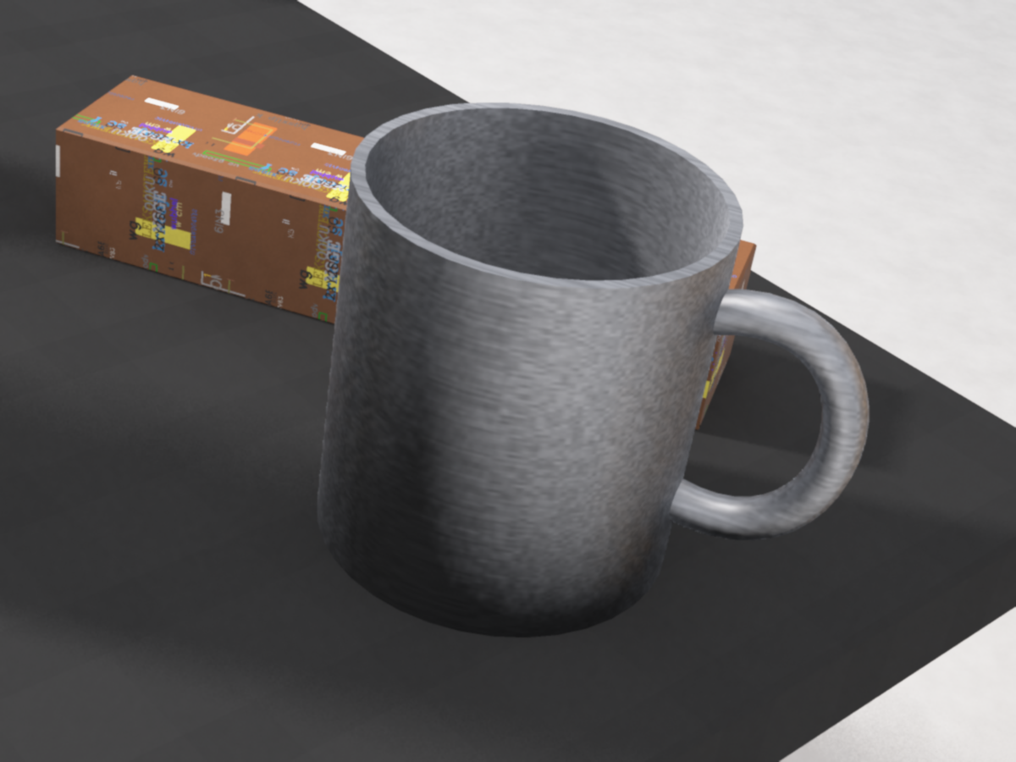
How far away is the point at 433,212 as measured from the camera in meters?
0.410

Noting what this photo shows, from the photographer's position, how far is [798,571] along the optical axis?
0.419 m

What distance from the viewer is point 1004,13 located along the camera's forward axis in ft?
11.617

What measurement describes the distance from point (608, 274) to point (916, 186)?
245.3cm

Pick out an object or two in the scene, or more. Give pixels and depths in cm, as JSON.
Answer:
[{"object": "mug", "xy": [541, 386], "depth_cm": 34.9}]

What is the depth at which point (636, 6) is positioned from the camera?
129.21 inches

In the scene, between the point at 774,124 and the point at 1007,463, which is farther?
the point at 774,124

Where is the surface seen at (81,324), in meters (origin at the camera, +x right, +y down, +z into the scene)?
(-0.114, -0.015, 0.466)

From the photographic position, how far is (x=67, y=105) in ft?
1.887

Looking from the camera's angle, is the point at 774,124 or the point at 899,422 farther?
the point at 774,124

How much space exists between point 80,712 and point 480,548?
0.290 feet

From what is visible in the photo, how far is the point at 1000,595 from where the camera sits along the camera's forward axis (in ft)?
1.485

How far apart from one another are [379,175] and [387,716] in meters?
0.118

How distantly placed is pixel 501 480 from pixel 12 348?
159 mm

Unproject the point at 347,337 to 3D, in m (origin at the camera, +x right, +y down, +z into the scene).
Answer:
(-0.034, -0.009, 0.372)

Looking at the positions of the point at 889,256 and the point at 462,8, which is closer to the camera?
the point at 889,256

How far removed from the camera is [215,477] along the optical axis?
0.418 m

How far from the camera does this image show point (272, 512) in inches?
16.14
